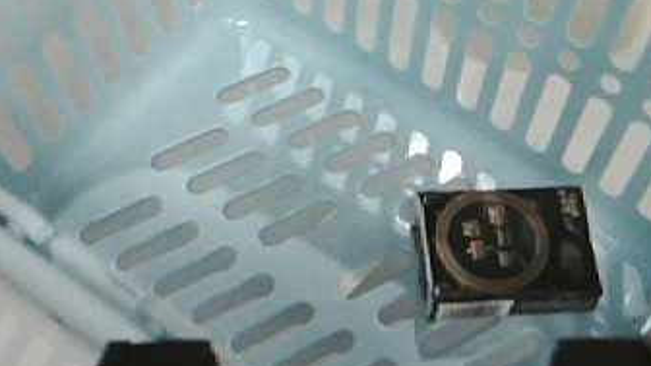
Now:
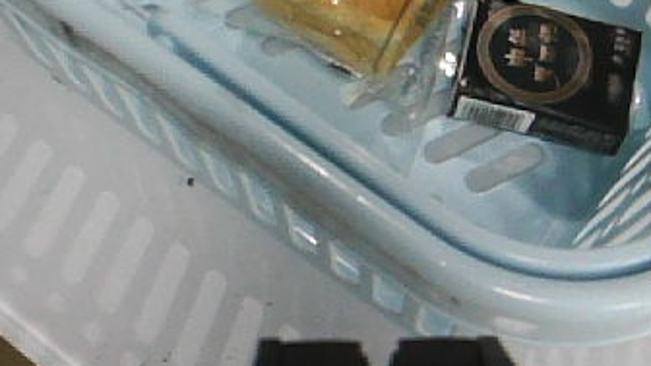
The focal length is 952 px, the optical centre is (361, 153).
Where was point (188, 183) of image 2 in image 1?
out of view
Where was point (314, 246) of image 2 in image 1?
out of view
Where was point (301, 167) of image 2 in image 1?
out of view
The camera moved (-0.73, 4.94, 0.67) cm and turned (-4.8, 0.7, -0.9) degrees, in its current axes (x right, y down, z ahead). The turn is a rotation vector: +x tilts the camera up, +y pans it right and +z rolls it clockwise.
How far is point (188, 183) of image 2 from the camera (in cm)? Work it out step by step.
Match in image 1: out of view, so can't triangulate
Depth by eye ≈ 40.7 cm
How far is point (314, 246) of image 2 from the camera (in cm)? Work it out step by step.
Match in image 1: out of view, so can't triangulate
Depth by eye ≈ 36.5 cm
